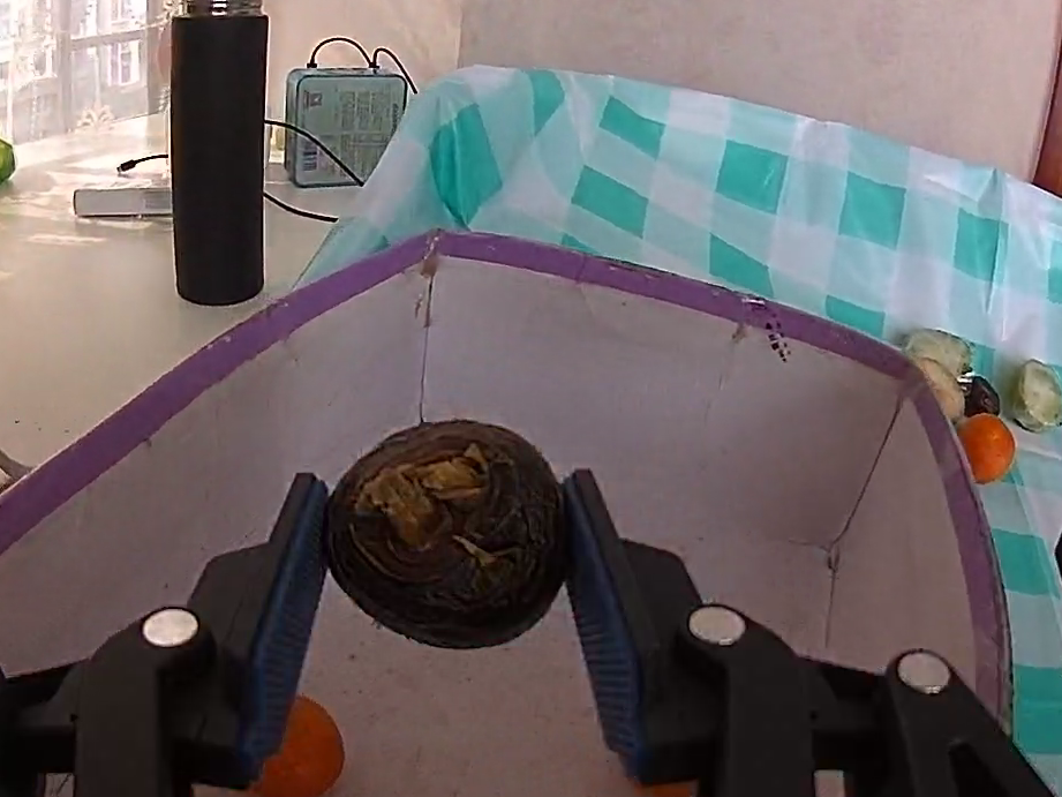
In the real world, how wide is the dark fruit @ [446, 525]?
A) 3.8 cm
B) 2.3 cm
A
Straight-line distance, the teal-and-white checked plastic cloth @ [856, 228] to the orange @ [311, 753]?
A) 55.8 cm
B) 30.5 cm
A
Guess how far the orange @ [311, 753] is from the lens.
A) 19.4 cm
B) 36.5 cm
A
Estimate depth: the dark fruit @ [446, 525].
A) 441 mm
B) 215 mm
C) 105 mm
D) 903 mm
C
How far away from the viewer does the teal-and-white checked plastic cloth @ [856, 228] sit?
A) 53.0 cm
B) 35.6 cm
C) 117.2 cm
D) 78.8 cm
A
